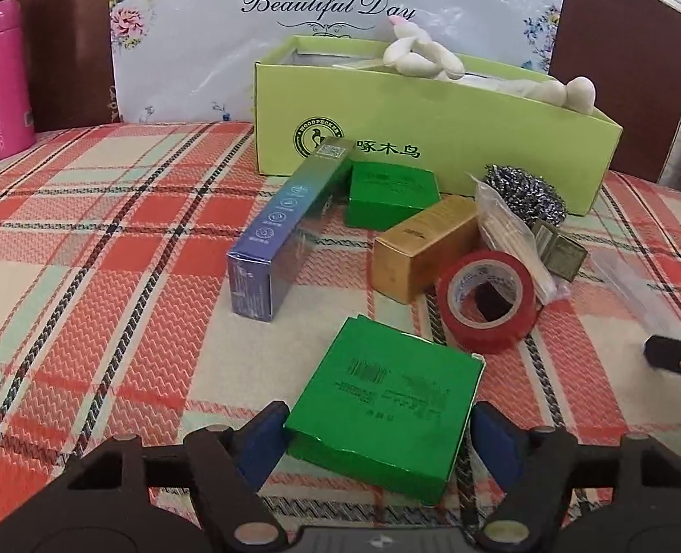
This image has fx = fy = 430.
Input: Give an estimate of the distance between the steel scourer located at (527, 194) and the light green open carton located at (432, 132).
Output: approximately 7.9 centimeters
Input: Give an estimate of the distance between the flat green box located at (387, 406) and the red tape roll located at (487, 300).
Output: approximately 10.2 centimeters
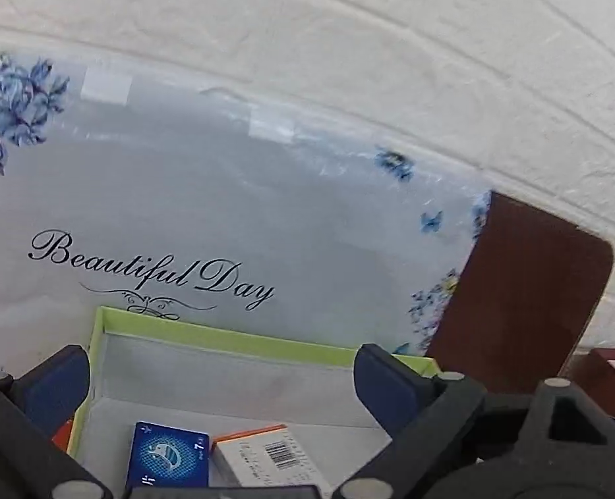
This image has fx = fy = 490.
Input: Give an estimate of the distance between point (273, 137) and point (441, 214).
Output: approximately 14.3 centimeters
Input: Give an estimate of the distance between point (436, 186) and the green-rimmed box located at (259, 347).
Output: approximately 17.7 centimeters
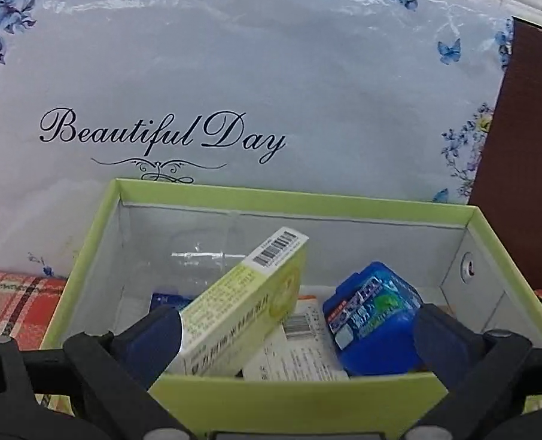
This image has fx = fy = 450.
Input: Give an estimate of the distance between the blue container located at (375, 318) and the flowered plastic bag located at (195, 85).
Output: approximately 18.3 centimeters
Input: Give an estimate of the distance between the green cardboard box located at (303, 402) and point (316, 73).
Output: approximately 19.5 centimeters
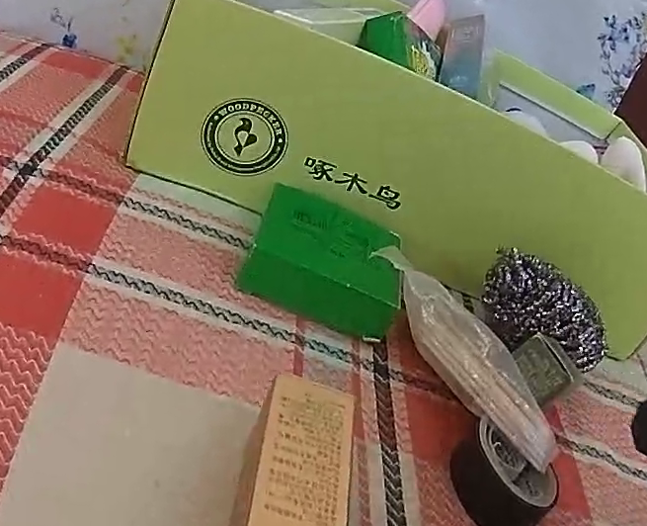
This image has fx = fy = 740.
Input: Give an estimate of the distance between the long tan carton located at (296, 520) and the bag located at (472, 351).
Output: approximately 13.5 centimeters
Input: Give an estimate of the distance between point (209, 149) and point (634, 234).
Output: approximately 19.7 centimeters
